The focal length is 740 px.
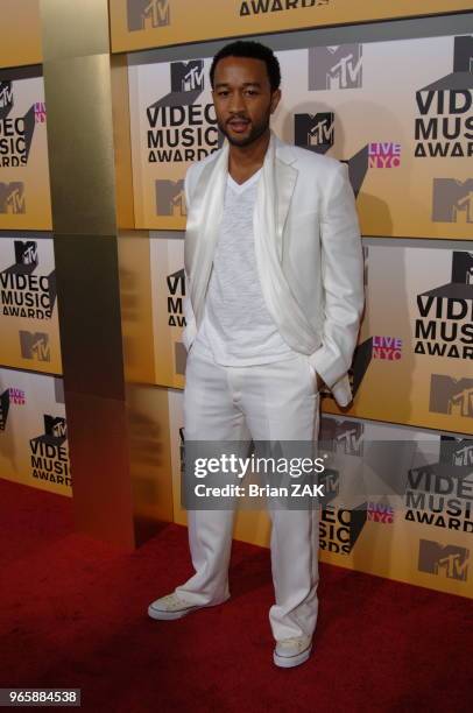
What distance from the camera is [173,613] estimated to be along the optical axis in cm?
258

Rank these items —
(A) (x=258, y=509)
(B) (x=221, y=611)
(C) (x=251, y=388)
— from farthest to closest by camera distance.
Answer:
(A) (x=258, y=509)
(B) (x=221, y=611)
(C) (x=251, y=388)

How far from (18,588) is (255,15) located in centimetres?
222

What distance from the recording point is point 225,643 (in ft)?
7.98

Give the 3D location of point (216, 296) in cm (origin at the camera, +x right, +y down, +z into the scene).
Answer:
(-6, -18, 227)

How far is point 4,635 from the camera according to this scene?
249 cm

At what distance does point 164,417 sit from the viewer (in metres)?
3.17

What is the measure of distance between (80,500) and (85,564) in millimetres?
314

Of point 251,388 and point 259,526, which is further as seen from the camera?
point 259,526

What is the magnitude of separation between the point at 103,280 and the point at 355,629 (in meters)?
1.58

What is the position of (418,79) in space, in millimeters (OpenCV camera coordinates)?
(578, -876, 2336)

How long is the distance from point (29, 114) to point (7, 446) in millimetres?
1637

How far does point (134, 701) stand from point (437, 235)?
172 cm

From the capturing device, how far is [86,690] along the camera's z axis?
87.7 inches

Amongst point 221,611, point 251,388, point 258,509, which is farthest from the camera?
point 258,509

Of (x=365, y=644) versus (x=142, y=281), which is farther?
(x=142, y=281)

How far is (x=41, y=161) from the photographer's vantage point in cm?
317

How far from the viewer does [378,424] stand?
8.91 feet

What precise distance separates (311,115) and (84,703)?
2.01m

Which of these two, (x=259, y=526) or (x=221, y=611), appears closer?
(x=221, y=611)

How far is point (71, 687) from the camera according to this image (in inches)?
88.1

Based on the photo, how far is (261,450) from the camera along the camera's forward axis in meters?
2.30

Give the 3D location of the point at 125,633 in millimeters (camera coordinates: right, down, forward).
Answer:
(-379, 942, 2510)
